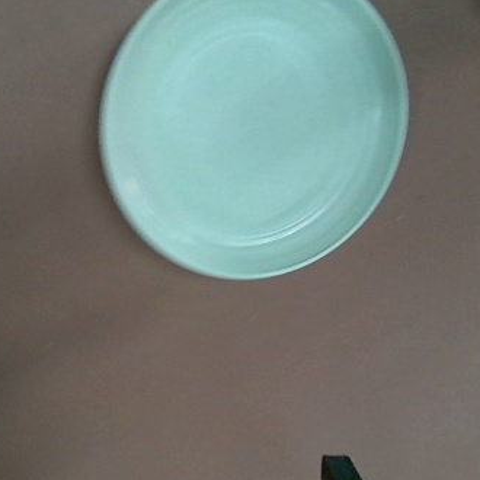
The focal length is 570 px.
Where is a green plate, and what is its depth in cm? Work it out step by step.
Pixel: (255, 102)
Edges: (110, 189), (395, 46)
Size in the image = √((395 − 110)² + (189 − 46)²) = 319 px
Actual size ≈ 20.5 cm
Distance = focal length × actual size / size in the image = 570 × 20.5 / 319 = 36.6 cm
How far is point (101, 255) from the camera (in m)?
0.389
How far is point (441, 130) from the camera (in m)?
0.410
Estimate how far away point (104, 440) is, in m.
0.443
